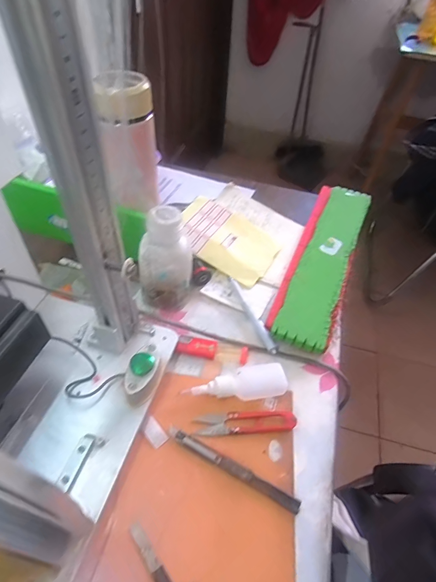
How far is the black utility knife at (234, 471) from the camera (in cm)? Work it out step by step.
Edges: (170, 429), (299, 509)
Physical size across the view: about 14.2 cm
Apparent size = sqrt((299 - 170)^2 + (509 - 429)^2) = 152 px
Focal length: about 350 px
Depth = focal length * physical size / apparent size = 350 * 14.2 / 152 = 32.7 cm
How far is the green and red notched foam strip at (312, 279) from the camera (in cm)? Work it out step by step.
Edges: (342, 188), (293, 346)
Physical size across the view: about 24.4 cm
Apparent size = sqrt((342 - 293)^2 + (346 - 188)^2) = 165 px
Depth = focal length * physical size / apparent size = 350 * 24.4 / 165 = 51.8 cm
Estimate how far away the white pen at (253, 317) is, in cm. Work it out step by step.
Edges: (228, 277), (275, 354)
Physical size across the view: about 11.5 cm
Apparent size = sqrt((275 - 228)^2 + (354 - 277)^2) = 90 px
Depth = focal length * physical size / apparent size = 350 * 11.5 / 90 = 44.7 cm
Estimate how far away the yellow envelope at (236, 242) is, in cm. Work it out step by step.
Edges: (182, 212), (268, 269)
Physical size across the view: about 15.5 cm
Apparent size = sqrt((268 - 182)^2 + (269 - 212)^2) = 103 px
Depth = focal length * physical size / apparent size = 350 * 15.5 / 103 = 52.7 cm
